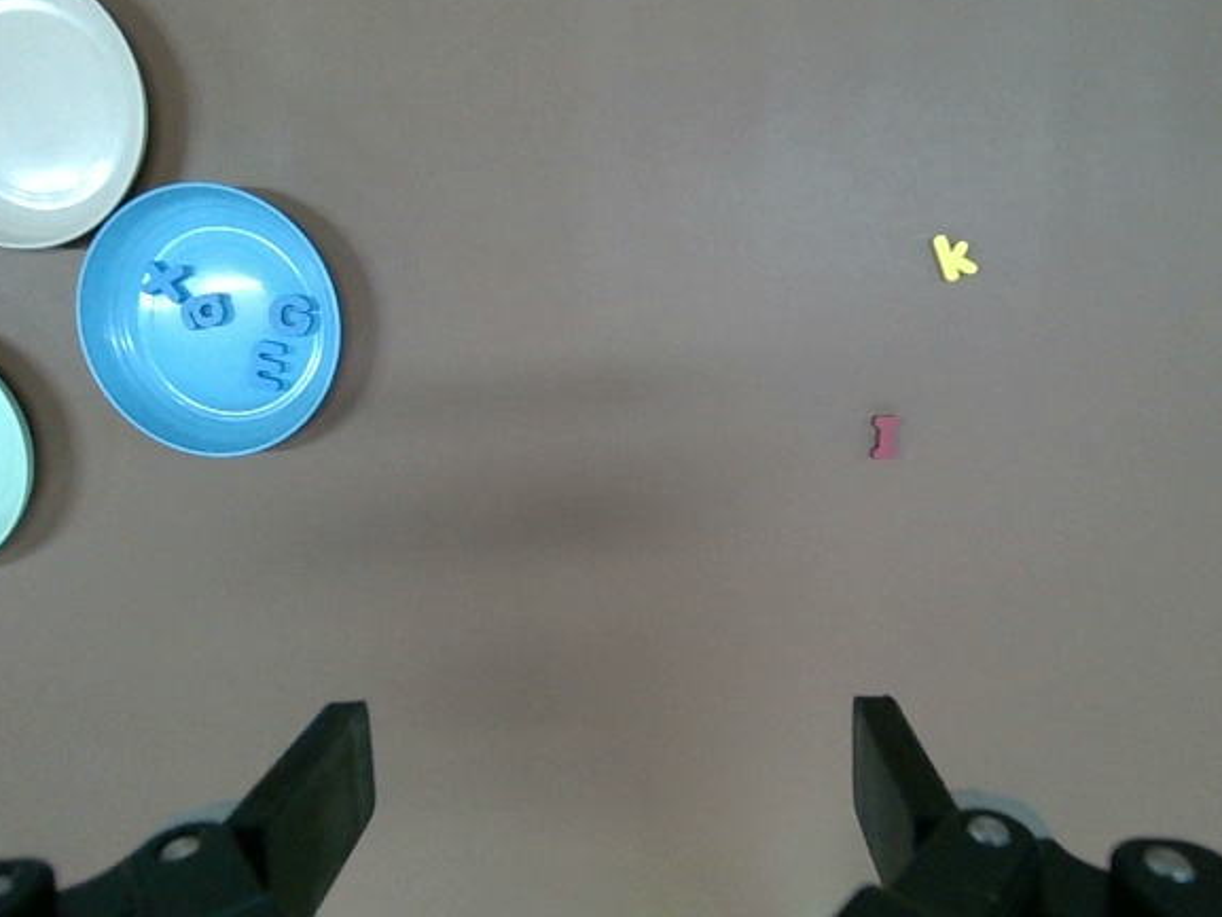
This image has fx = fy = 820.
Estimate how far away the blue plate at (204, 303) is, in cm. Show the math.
Real span ~ 19.9 cm
Edges: (146, 196), (271, 446)
Span in pixels = sqrt((271 - 146)**2 + (446 - 196)**2) = 280 px
Distance from the camera = focal length * real span / span in pixels = 820 * 19.9 / 280 = 58.3 cm
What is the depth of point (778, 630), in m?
0.628
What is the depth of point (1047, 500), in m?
0.598
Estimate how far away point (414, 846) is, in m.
0.679
